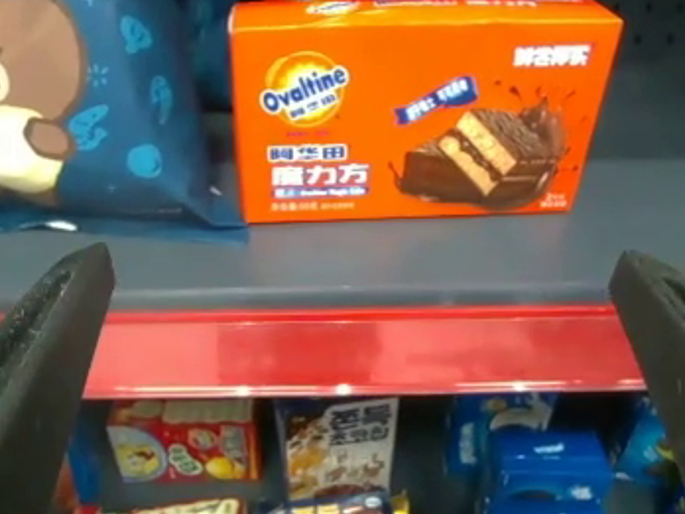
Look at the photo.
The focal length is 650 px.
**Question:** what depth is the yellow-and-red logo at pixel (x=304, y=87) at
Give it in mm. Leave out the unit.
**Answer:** 291

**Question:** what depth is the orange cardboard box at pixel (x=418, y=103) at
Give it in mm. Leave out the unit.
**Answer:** 302

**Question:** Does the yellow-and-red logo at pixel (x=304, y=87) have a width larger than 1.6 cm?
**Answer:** yes

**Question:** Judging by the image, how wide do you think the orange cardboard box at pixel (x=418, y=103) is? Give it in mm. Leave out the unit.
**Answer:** 102

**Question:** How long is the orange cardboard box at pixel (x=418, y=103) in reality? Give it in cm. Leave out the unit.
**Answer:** 17

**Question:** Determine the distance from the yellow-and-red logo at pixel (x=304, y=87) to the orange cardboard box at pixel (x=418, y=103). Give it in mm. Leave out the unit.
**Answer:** 54

